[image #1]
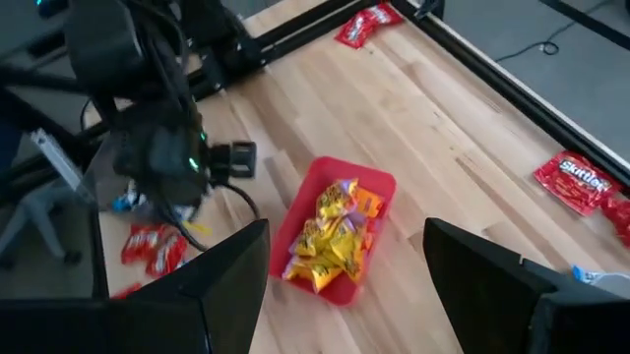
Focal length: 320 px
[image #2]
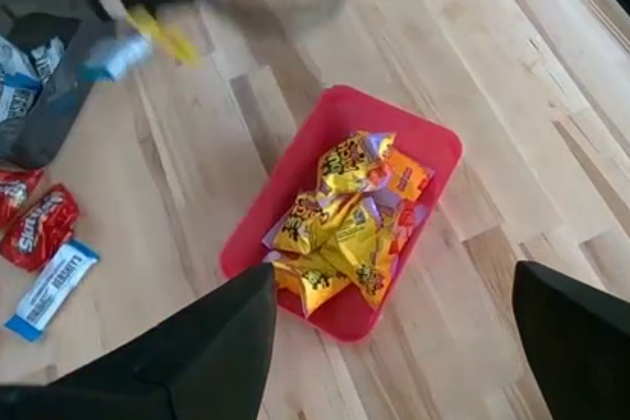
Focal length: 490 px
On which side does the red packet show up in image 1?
right
